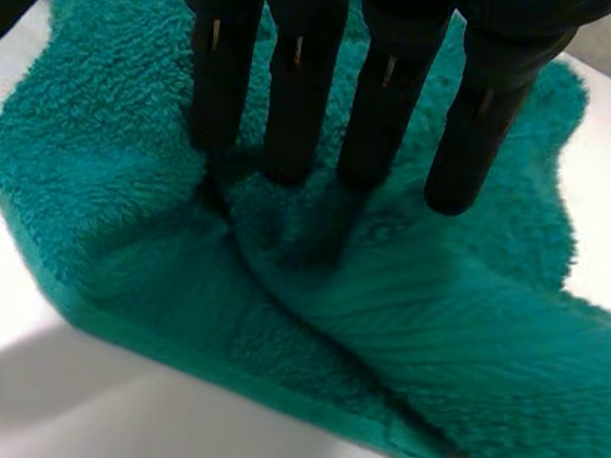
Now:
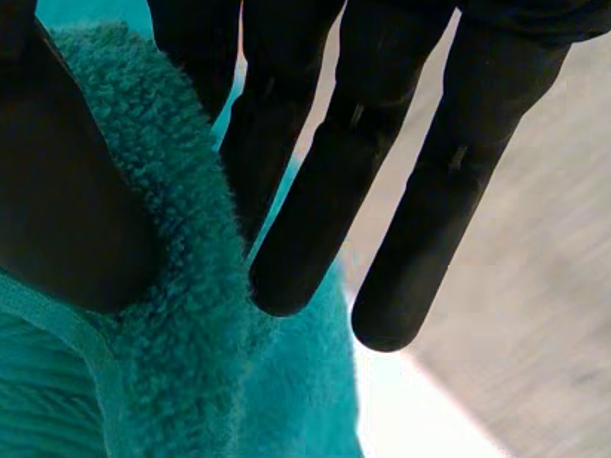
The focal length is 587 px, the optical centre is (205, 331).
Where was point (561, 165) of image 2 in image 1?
out of view
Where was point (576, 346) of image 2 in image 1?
out of view
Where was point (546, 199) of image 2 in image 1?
out of view
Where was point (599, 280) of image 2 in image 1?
out of view
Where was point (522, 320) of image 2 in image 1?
out of view
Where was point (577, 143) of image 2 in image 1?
out of view
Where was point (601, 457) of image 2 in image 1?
out of view
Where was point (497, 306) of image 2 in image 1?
out of view
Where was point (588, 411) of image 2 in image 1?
out of view
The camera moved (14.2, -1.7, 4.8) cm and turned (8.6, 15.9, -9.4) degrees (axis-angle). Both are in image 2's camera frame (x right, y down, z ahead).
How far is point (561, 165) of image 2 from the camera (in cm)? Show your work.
Match in image 1: out of view, so can't triangulate
Depth by eye ≈ 50.0 cm
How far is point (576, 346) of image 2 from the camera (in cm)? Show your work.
Match in image 1: out of view, so can't triangulate
Depth by eye ≈ 52.3 cm
